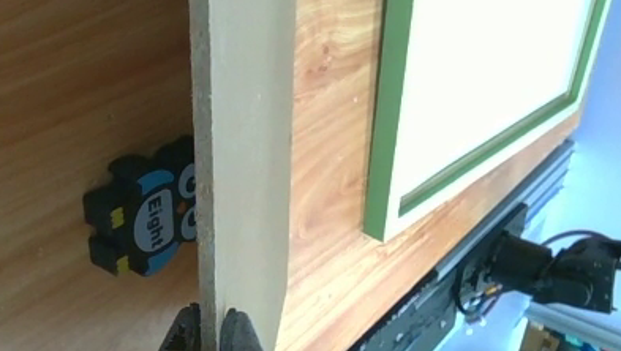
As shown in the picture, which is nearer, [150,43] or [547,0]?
[150,43]

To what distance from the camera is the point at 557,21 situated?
0.77 metres

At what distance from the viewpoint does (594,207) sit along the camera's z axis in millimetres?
1119

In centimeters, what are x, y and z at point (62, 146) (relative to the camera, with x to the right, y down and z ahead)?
(-10.1, -1.2, 27.1)

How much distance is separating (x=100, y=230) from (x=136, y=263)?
0.02 metres

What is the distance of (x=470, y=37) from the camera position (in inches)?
23.13

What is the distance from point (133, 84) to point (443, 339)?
0.63 meters

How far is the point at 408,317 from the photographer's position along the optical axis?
706 mm

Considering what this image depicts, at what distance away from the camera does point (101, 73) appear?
0.913ft

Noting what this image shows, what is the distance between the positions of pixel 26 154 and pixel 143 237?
0.07 meters

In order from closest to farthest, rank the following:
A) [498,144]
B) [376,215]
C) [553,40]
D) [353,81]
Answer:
[353,81] → [376,215] → [498,144] → [553,40]

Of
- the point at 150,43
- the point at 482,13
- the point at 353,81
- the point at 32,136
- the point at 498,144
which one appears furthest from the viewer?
the point at 498,144

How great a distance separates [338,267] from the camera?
1.742 feet

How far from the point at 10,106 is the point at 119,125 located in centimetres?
5.8

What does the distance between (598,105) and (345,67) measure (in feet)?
2.38

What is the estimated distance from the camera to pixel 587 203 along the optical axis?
112.4 cm

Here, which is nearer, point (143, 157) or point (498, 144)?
point (143, 157)

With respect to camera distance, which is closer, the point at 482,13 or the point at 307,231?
the point at 307,231

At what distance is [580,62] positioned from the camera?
2.928 feet

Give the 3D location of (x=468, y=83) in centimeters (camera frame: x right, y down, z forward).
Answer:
(13.3, -7.7, 62.1)

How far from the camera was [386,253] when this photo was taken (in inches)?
23.70

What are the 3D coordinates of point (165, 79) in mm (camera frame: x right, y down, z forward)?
(-67, -43, 311)

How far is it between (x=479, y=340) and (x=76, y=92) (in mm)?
836
